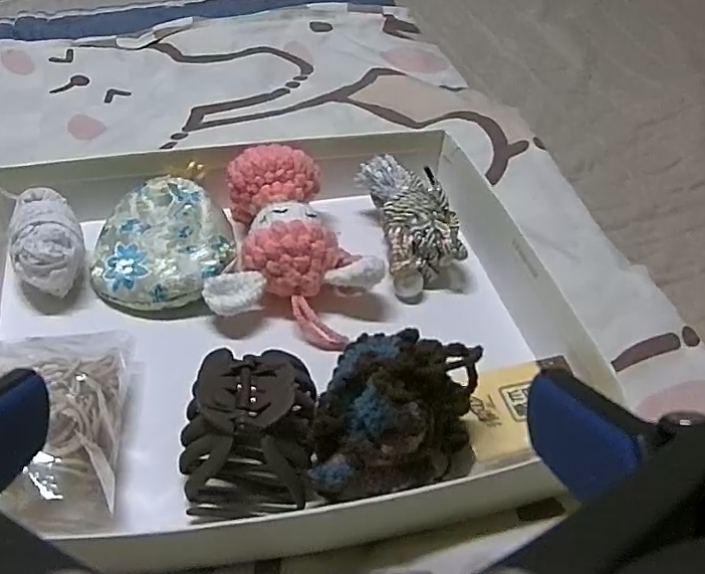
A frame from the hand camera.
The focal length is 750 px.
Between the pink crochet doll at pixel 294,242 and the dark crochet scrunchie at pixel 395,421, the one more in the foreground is the dark crochet scrunchie.
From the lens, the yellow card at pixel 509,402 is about 36.7 cm away.
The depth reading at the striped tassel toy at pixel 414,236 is 45.2 cm.
